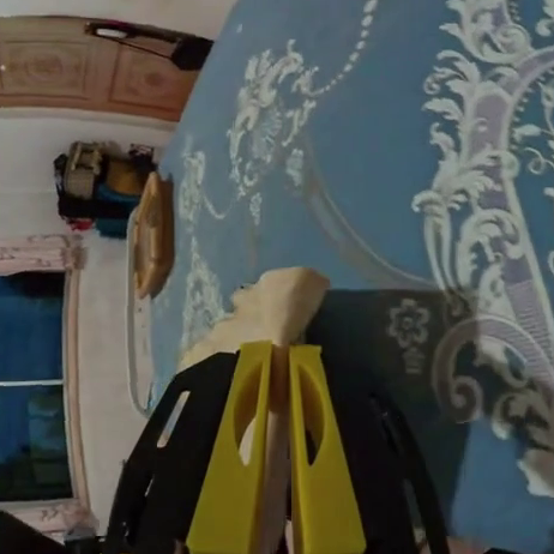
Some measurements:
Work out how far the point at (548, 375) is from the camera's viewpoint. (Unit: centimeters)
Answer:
approximately 16 centimeters
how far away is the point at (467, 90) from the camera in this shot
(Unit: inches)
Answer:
approximately 9 inches
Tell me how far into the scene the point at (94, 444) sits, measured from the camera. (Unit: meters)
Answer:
approximately 2.85 meters
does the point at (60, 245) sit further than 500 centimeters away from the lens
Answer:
no
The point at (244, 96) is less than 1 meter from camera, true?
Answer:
yes
